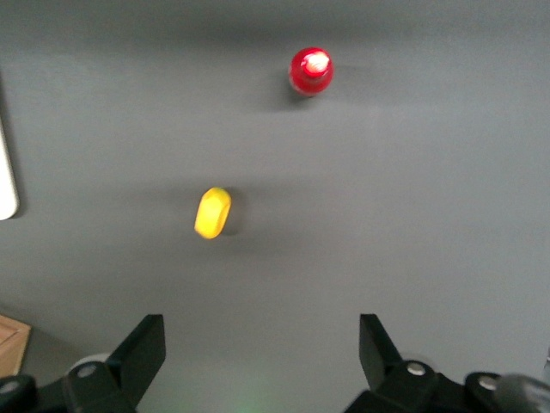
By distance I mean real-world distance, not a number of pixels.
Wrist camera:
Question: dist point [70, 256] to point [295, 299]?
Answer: 403 millimeters

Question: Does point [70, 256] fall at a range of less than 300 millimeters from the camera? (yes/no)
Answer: No

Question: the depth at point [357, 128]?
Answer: 500 millimeters

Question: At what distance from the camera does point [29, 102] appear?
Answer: 504 millimeters

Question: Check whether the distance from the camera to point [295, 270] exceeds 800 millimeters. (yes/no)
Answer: No

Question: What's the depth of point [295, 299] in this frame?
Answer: 588 millimeters

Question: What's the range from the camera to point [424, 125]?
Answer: 496 millimeters

